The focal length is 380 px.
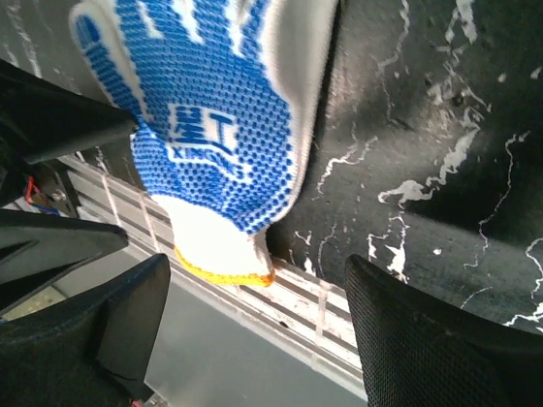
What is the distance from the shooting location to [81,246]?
163mm

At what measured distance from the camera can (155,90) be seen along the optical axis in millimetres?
195

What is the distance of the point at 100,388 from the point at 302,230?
135 millimetres

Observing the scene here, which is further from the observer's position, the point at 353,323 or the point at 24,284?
the point at 24,284

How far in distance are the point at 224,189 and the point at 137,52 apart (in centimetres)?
8.0

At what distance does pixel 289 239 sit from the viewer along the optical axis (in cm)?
21.6

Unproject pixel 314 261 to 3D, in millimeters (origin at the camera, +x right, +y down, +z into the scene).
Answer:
(24, 32, 213)

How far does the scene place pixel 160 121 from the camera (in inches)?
7.95

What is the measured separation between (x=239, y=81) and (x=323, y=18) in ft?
0.148

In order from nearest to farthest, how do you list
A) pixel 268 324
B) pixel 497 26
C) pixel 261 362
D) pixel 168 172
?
1. pixel 497 26
2. pixel 168 172
3. pixel 268 324
4. pixel 261 362

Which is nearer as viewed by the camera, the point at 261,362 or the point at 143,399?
the point at 261,362

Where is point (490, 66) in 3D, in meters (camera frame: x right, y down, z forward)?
(0.065, -0.041, 0.115)

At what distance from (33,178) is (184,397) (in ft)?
1.262

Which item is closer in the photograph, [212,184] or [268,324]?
[212,184]

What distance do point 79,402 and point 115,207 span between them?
0.283 metres

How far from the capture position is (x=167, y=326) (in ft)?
1.402

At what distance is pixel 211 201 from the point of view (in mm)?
205

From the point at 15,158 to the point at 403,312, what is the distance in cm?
42.3

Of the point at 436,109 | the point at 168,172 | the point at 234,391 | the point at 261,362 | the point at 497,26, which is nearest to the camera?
the point at 497,26

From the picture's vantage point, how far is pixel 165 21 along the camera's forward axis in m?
0.161

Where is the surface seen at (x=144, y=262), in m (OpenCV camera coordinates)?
(-0.044, 0.021, 0.132)

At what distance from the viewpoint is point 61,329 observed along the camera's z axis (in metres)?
0.074

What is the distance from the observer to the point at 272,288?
10.05 inches
